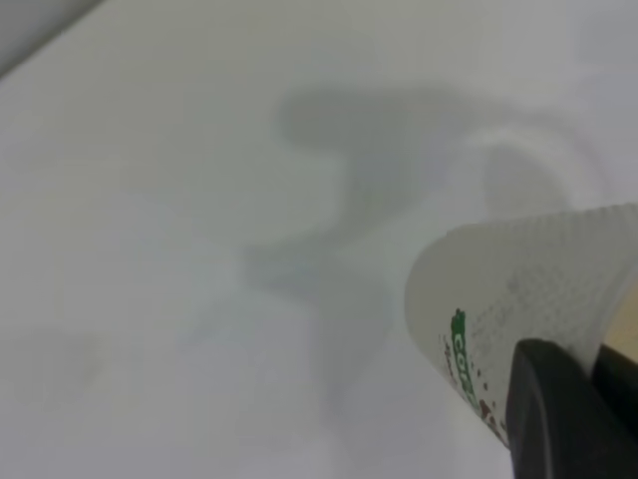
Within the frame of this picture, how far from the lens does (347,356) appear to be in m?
0.34

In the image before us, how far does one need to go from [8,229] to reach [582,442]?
343 millimetres

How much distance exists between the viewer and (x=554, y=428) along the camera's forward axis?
3.71 inches

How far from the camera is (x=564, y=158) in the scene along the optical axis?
32.0 centimetres

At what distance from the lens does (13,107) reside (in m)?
0.34

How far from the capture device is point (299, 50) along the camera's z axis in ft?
1.07

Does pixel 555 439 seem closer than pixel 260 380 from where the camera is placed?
Yes

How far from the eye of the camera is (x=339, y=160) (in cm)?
33.1

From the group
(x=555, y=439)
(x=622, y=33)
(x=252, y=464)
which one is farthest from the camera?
(x=252, y=464)

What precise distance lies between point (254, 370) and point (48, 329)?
122 mm

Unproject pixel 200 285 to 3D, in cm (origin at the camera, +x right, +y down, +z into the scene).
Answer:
(-7.1, 2.2, 34.5)

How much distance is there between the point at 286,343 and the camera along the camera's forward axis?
0.35 m

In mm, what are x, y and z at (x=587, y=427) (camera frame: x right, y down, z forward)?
(39, 27, 91)

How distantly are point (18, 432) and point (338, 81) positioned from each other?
276 mm

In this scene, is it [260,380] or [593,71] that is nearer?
[593,71]

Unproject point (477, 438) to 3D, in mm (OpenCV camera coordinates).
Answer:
(84, 107, 342)

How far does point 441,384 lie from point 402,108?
153 mm

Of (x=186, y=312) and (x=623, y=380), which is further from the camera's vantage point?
(x=186, y=312)

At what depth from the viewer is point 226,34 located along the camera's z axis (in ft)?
1.08

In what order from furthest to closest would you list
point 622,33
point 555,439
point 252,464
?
point 252,464
point 622,33
point 555,439

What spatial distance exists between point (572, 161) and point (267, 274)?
0.568ft

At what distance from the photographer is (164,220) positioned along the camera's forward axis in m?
0.34

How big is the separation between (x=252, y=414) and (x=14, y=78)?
0.23m
